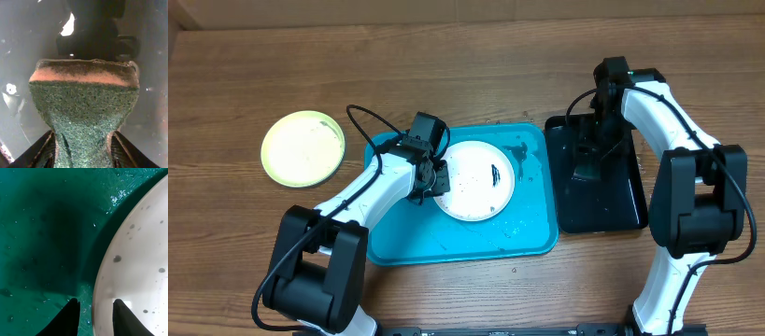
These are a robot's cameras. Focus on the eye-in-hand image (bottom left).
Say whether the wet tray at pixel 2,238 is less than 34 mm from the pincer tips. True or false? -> false
